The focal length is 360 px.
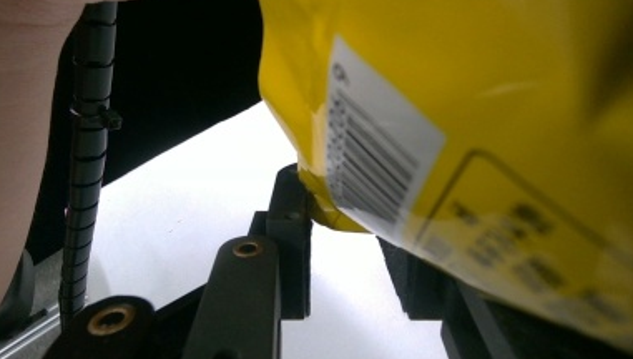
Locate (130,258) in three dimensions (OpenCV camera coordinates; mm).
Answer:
(-153, 65, 297)

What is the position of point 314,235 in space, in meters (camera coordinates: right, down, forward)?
(-0.001, 0.042, 0.273)

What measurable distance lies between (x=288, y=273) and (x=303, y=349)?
156mm

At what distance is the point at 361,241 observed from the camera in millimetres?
262

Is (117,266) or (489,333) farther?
(117,266)

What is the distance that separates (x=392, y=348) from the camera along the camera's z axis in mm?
206

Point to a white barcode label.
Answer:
(381,153)

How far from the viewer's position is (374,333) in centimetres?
21.4

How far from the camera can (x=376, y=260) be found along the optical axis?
24.9cm

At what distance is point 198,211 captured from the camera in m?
0.319

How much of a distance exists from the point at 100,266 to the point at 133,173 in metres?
0.111

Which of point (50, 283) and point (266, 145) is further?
point (50, 283)

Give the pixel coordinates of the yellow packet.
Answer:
[497, 125]

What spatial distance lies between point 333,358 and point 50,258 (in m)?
1.253

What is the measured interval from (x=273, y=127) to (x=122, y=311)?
0.334m

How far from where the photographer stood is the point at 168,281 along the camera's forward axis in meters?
0.273

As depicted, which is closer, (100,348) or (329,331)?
(100,348)

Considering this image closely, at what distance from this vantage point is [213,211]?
0.315 meters

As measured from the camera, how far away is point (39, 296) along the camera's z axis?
1.116 metres
